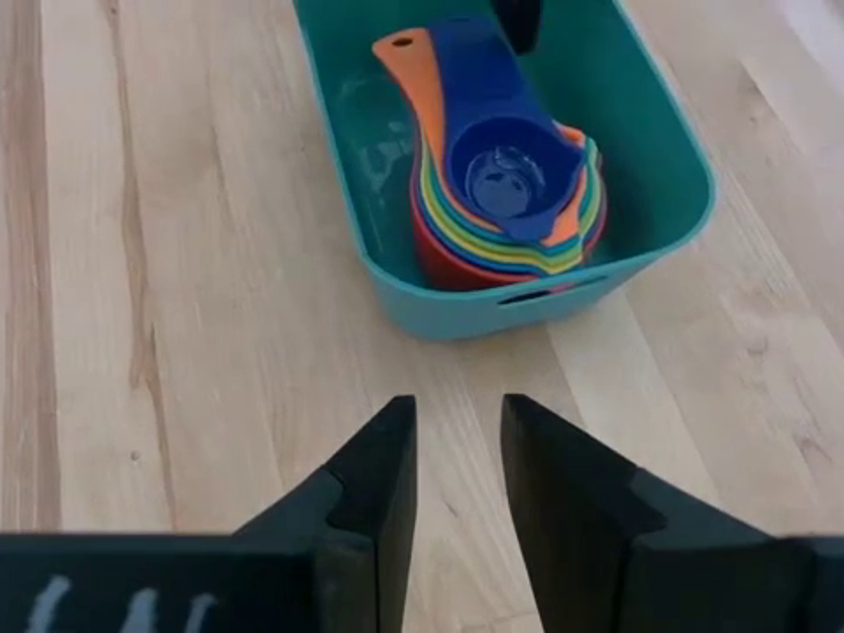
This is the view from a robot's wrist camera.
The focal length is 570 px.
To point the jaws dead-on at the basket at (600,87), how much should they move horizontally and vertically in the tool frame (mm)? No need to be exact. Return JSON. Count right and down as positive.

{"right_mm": 86, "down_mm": -65}

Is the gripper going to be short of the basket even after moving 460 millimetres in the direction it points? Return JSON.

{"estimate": false}

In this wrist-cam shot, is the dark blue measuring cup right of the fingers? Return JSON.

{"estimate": true}

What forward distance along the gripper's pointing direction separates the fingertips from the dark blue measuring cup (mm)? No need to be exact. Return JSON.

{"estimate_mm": 145}

